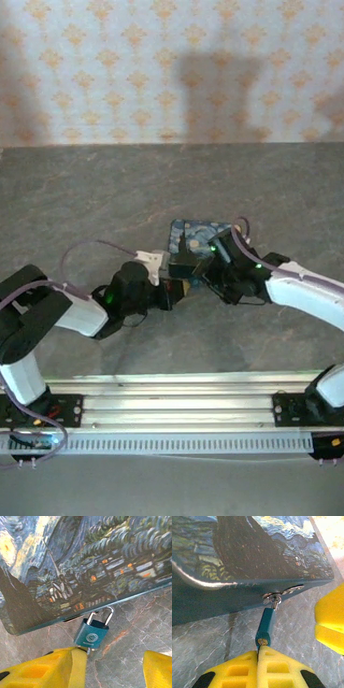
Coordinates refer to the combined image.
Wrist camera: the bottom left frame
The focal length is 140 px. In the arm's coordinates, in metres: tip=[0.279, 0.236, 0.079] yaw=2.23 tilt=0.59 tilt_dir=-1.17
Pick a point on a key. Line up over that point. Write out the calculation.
Key: at (88, 650)
Going straight down, the gripper lands at: (142, 622)
Offset right in the image ≈ -0.038 m
Offset up in the image ≈ -0.025 m
Image right, in the arm's axes = (cos(yaw), sin(yaw)) = (cos(2.23), sin(2.23)) = (-0.612, 0.790)
Image up, in the arm's axes = (-sin(yaw), cos(yaw)) = (-0.790, -0.612)
Move = offset right * image right + offset up * image up = -0.038 * (-0.612, 0.790) + (-0.025) * (-0.790, -0.612) = (0.043, -0.015) m
New position = tip + move = (0.279, 0.236) + (0.043, -0.015) = (0.322, 0.221) m
Length of the move = sqrt(0.043^2 + (-0.015)^2) = 0.046 m
Lined up already (within 0.02 m)? 0.046 >= 0.02, so no
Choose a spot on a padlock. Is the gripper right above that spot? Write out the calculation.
Padlock: at (91, 633)
Going straight down, the gripper lands at: (142, 622)
Offset right in the image ≈ -0.029 m
Offset up in the image ≈ -0.002 m
Image right, in the arm's axes = (cos(yaw), sin(yaw)) = (cos(2.23), sin(2.23)) = (-0.612, 0.790)
Image up, in the arm's axes = (-sin(yaw), cos(yaw)) = (-0.790, -0.612)
Move = offset right * image right + offset up * image up = -0.029 * (-0.612, 0.790) + (-0.002) * (-0.790, -0.612) = (0.019, -0.022) m
New position = tip + move = (0.279, 0.236) + (0.019, -0.022) = (0.298, 0.214) m
Length of the move = sqrt(0.019^2 + (-0.022)^2) = 0.029 m
Lined up (within 0.02 m)? 0.029 >= 0.02, so no
